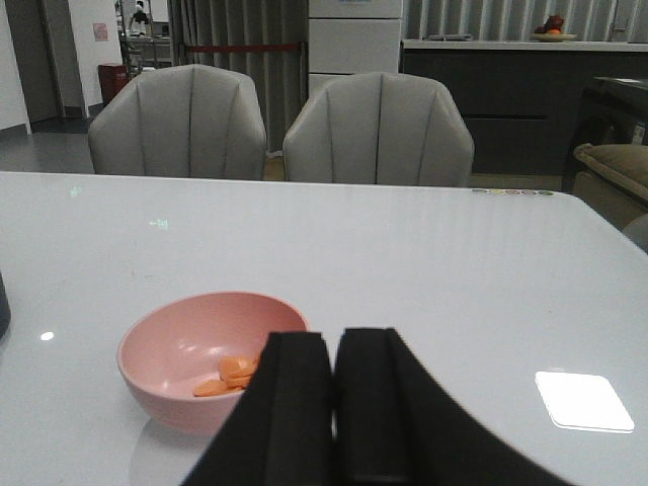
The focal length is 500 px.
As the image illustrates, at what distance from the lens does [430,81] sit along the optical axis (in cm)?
132.7

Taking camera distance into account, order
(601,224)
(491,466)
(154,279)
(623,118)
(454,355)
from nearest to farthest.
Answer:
1. (491,466)
2. (454,355)
3. (154,279)
4. (601,224)
5. (623,118)

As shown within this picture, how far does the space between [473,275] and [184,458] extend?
1.264 feet

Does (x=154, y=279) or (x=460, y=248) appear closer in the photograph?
(x=154, y=279)

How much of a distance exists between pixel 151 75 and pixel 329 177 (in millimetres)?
582

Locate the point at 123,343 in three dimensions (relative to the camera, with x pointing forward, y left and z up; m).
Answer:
(0.356, 0.140, -0.080)

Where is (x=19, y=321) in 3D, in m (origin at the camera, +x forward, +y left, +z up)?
(0.485, 0.290, -0.087)

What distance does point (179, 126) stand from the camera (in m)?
1.429

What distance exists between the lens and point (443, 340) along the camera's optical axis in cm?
46.7

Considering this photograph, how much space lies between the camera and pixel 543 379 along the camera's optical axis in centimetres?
41.9

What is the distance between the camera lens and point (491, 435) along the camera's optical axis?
3.02 inches

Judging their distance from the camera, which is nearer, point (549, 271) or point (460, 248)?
point (549, 271)

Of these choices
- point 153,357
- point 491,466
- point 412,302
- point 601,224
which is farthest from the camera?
point 601,224

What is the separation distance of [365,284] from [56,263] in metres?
0.372

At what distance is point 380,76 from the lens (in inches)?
53.59

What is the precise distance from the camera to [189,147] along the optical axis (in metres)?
1.444

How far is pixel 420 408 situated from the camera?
0.084 metres

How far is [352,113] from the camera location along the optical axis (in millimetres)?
1337

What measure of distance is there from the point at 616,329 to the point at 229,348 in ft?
1.217

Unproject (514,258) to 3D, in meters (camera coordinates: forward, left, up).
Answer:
(0.638, -0.247, -0.035)

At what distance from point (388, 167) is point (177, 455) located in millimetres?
1095

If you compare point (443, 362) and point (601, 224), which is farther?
point (601, 224)

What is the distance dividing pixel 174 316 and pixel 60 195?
557mm
